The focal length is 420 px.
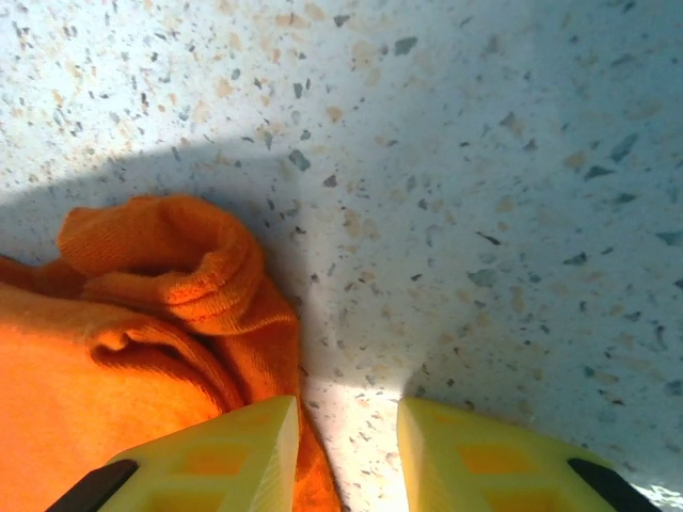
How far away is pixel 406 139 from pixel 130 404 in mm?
84

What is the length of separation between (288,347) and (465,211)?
5.0 centimetres

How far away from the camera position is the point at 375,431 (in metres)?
0.099

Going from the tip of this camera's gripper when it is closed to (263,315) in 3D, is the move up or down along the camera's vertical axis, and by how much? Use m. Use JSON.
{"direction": "up", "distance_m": 0.023}

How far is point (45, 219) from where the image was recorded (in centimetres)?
14.4

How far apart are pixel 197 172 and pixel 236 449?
0.060 meters

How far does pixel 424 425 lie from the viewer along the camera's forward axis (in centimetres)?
7.5

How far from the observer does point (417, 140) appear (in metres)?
0.067

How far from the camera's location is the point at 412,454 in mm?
79

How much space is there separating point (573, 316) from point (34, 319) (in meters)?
0.107

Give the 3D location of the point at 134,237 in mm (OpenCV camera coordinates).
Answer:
(-47, -5, 95)

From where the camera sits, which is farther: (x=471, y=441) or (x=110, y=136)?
(x=110, y=136)

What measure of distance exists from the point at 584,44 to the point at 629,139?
0.53 inches

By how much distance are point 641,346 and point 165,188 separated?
0.103m

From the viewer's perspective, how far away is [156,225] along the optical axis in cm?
9.3

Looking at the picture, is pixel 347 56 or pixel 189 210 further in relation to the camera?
pixel 189 210

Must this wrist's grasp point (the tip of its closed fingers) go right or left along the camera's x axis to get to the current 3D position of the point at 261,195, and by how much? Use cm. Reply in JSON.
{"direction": "left", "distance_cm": 1.9}

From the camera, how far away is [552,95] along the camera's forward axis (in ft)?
0.183

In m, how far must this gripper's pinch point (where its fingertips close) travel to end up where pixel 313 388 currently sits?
0.015

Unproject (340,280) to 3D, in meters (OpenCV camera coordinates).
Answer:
(0.000, 0.004, 0.086)

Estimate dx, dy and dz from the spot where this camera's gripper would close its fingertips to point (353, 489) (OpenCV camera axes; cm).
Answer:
(0.1, 2.7, 1.9)

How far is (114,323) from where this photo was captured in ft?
0.273

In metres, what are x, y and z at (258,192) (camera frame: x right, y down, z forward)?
(-0.018, -0.014, 0.089)

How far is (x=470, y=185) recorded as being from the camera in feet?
0.216

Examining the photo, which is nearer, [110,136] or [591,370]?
[591,370]
